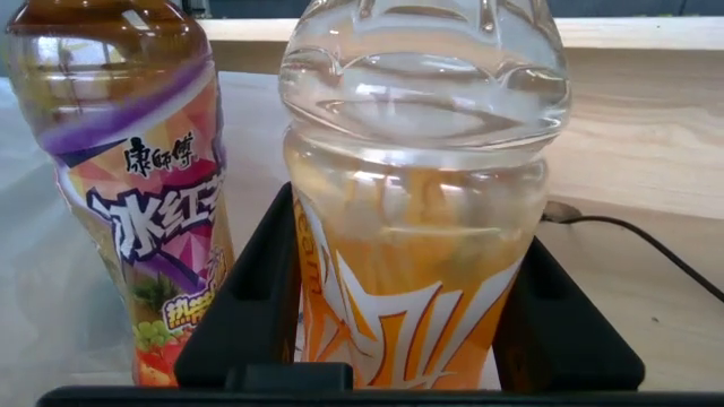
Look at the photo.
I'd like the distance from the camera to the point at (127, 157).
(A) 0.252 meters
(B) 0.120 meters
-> B
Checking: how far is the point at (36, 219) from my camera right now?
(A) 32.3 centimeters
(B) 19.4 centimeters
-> B
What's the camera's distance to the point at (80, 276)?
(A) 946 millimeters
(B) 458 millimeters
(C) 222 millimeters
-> C
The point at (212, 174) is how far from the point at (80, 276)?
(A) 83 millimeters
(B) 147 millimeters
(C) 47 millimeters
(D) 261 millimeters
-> B
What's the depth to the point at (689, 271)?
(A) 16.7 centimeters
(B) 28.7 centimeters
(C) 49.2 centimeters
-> B
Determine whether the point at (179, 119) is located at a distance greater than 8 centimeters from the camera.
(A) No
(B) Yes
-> B
